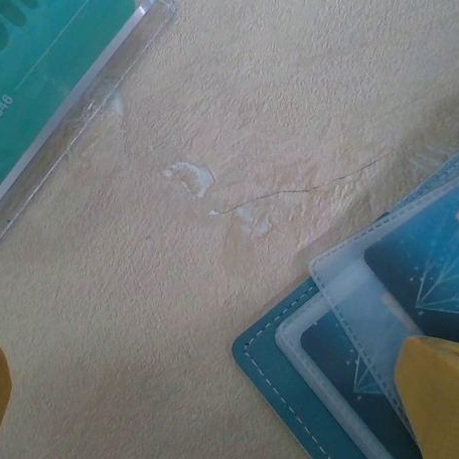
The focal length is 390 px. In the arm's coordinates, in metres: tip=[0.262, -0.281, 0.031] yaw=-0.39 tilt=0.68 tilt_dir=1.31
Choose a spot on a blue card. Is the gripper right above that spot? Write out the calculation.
Blue card: pixel (448, 263)
Spot straight below the gripper: (204, 350)
Offset right in the picture ≈ 0.059 m
Offset up in the picture ≈ 0.022 m
Picture right, in the arm's axes = (cos(yaw), sin(yaw)) = (cos(-0.39), sin(-0.39)) = (0.925, -0.380)
Picture up, in the arm's axes = (-sin(yaw), cos(yaw)) = (0.380, 0.925)
Move = offset right * picture right + offset up * picture up = 0.059 * (0.925, -0.380) + 0.022 * (0.380, 0.925) = (0.063, -0.002) m
Target = tip + move = (0.262, -0.281) + (0.063, -0.002) = (0.325, -0.283) m
Length of the move = sqrt(0.063^2 + (-0.002)^2) = 0.063 m
Lined up (within 0.02 m)? 0.063 >= 0.02, so no
